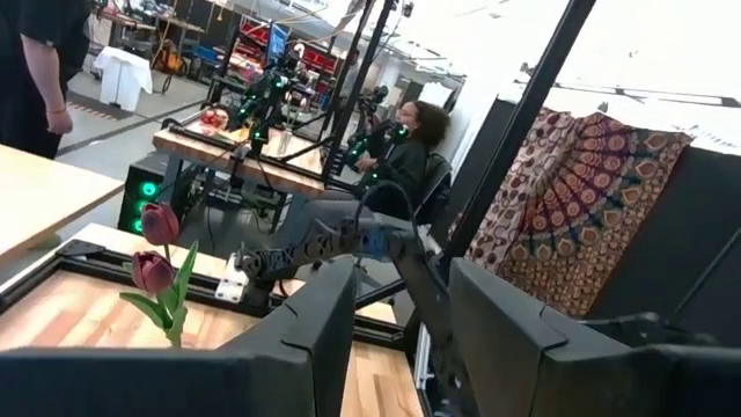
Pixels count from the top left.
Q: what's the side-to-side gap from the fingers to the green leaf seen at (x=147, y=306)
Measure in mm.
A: left 252
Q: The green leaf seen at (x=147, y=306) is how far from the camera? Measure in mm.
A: 397
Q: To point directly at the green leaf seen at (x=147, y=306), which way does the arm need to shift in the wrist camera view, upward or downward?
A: down
